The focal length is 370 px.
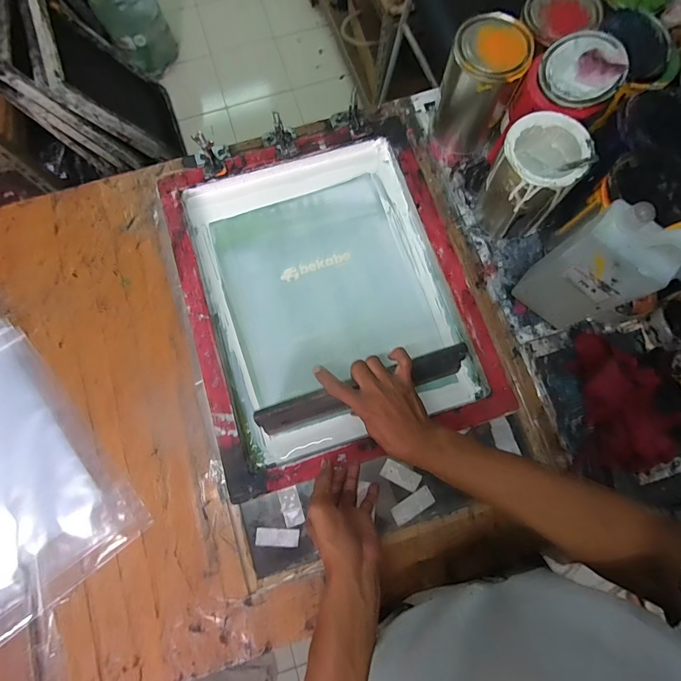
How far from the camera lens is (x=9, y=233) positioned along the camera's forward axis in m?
0.595

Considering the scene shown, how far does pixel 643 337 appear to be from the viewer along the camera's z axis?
0.552 m

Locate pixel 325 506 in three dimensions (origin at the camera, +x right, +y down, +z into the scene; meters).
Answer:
(-0.016, 0.181, 0.400)

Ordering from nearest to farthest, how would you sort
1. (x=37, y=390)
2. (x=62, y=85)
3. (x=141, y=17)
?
(x=37, y=390), (x=62, y=85), (x=141, y=17)

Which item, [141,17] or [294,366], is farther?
[141,17]

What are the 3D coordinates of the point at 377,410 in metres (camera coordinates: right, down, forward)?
(0.044, 0.082, 0.435)

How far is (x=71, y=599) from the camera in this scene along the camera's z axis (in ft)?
1.589

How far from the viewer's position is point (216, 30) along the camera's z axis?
5.083 ft

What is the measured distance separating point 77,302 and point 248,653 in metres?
0.553

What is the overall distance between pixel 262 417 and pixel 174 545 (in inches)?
9.06

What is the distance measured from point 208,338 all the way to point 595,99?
60.7cm

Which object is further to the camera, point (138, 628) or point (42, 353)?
point (42, 353)

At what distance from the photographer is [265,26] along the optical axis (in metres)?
1.558

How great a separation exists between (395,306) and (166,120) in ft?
5.087

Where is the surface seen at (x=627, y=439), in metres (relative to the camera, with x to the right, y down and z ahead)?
(0.404, 0.139, 0.519)

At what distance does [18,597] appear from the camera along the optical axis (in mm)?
486

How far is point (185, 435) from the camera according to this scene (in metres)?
0.535

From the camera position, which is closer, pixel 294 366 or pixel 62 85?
pixel 294 366

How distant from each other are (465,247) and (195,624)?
661 millimetres

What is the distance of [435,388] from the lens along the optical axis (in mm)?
550

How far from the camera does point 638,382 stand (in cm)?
52.4

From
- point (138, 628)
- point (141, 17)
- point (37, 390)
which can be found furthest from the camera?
point (141, 17)

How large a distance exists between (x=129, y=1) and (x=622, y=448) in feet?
6.518
